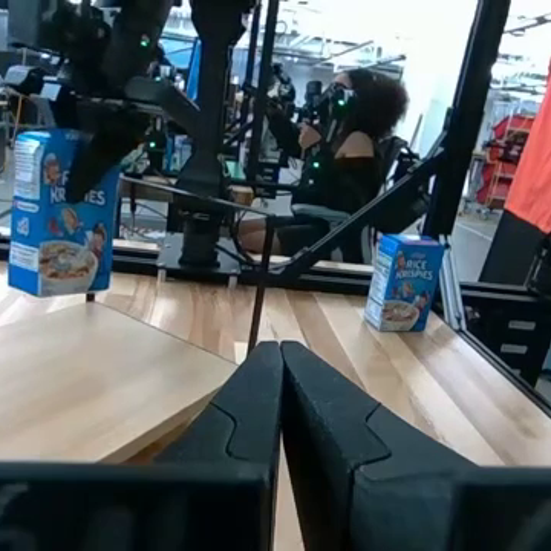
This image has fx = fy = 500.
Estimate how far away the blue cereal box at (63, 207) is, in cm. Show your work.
Real span: about 13.1 cm
Edges: (59, 294), (68, 130)
Span in pixels = sqrt((68 - 59)^2 + (294 - 130)^2) = 164 px
Distance from the camera = focal length * real span / span in pixels = 500 * 13.1 / 164 = 39.9 cm
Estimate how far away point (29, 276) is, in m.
0.394
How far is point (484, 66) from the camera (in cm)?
68.0
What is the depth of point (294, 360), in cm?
9.4
